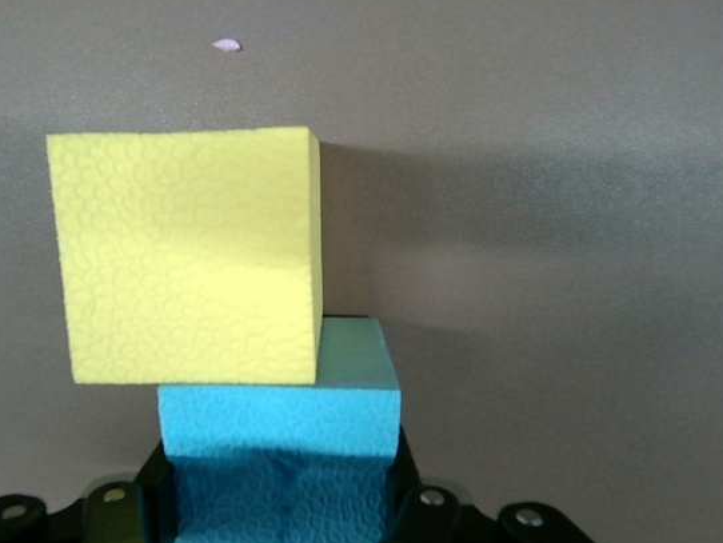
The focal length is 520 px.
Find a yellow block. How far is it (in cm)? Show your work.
Location: (188, 232)
Opposite edges: (183, 134), (188, 382)
Size in the image = √((188 − 183)² + (382 − 134)²) = 248 px
True size ≈ 5.8 cm
Depth = focal length × true size / size in the image = 520 × 5.8 / 248 = 12.2 cm
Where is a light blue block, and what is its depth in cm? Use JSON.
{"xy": [280, 466], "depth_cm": 12.8}
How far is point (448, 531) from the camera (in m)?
0.102
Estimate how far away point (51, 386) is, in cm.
19.7
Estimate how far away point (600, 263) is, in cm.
18.1
